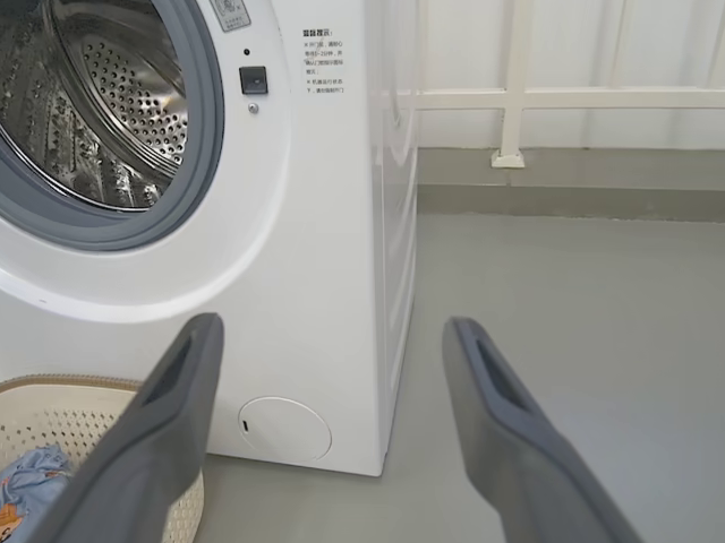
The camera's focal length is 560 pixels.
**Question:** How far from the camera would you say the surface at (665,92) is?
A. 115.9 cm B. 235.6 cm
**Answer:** A

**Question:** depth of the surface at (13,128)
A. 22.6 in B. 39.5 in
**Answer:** A

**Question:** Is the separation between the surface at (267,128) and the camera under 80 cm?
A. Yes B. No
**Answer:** A

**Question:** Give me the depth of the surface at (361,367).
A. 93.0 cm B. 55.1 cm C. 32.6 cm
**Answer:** B

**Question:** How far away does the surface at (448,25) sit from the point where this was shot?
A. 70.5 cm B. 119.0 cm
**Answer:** B

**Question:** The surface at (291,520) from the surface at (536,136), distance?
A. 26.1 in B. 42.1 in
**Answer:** B

